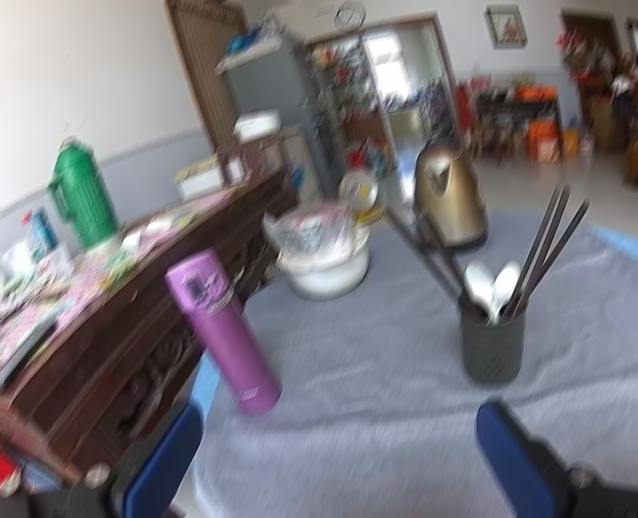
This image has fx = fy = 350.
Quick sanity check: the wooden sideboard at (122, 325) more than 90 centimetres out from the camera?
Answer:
No.
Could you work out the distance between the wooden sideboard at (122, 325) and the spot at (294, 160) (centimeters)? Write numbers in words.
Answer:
Two hundred eleven centimetres.
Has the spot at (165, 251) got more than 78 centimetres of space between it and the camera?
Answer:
No.
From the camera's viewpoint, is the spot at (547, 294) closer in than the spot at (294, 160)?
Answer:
Yes.
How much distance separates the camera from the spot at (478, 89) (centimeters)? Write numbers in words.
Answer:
Three hundred sixty-eight centimetres.
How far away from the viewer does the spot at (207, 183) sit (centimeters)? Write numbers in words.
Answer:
One hundred eighty-three centimetres.
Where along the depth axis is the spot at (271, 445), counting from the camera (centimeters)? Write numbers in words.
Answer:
Thirty-seven centimetres.
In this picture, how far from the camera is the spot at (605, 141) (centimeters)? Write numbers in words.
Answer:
Three hundred eighteen centimetres.
